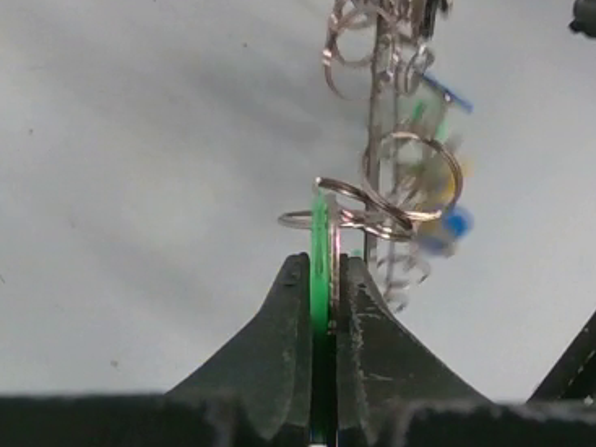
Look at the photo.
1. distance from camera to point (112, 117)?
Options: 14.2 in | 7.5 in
14.2 in
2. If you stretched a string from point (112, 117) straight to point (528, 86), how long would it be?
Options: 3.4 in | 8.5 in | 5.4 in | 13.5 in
8.5 in
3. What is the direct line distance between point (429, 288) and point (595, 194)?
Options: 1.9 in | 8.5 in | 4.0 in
4.0 in
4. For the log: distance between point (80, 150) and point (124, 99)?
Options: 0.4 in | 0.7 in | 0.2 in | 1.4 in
1.4 in
